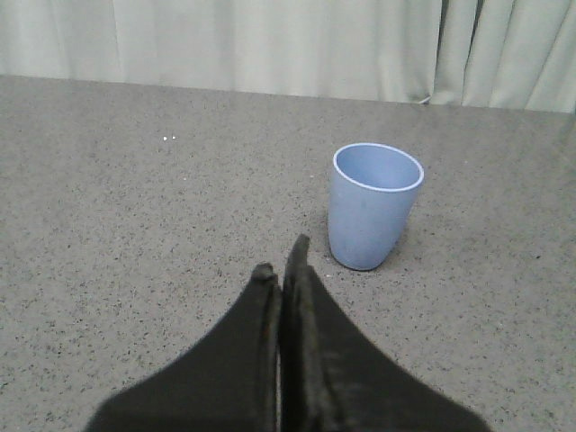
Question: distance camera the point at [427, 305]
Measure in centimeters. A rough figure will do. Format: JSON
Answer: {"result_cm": 40}

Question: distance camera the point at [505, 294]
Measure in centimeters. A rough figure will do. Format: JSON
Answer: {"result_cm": 42}

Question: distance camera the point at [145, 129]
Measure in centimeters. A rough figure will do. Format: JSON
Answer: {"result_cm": 62}

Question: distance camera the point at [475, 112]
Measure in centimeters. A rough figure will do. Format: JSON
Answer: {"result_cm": 77}

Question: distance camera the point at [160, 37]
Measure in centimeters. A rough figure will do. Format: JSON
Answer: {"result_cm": 70}

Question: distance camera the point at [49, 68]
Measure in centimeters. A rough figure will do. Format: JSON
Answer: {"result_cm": 73}

